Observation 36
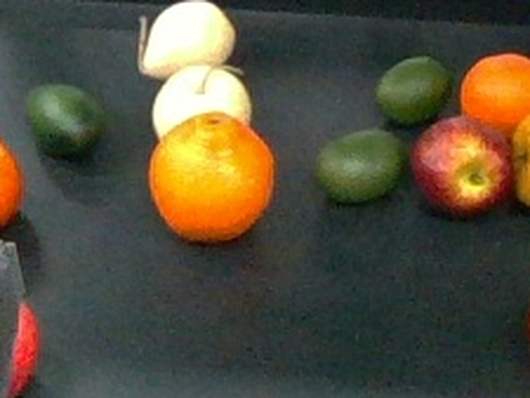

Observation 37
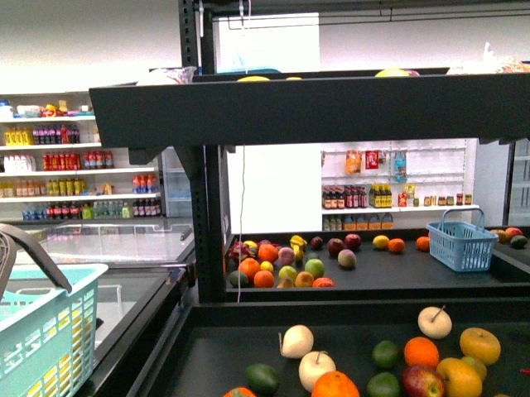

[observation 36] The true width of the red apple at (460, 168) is 8.2 centimetres.
